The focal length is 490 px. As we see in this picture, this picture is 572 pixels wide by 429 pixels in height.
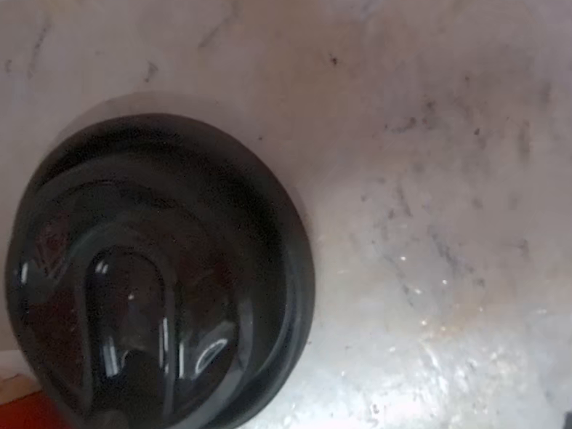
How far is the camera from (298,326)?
0.136 metres

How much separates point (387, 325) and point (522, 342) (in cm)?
3.6

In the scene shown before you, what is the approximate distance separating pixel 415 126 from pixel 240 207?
0.050 metres

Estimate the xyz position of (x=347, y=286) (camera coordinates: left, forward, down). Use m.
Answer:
(-0.018, 0.138, 0.018)

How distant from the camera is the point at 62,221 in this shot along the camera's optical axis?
0.445ft

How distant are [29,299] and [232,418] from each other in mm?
63

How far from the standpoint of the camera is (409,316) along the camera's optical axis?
135 mm

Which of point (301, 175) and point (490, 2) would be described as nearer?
point (490, 2)

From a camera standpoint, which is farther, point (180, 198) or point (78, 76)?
point (78, 76)

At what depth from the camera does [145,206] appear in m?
0.127

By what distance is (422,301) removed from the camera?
0.133 m

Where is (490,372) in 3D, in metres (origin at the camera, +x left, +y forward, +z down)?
(-0.057, 0.132, 0.040)

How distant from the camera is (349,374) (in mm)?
144

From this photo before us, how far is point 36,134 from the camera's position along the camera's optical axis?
0.155m

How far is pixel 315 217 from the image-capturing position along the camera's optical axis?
0.446 ft

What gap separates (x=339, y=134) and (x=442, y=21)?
3.7 centimetres

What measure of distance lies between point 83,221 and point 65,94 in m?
0.041

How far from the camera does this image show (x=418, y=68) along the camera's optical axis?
0.392 feet

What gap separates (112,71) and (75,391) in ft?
0.267

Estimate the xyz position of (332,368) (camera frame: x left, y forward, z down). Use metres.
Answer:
(-0.014, 0.145, 0.041)
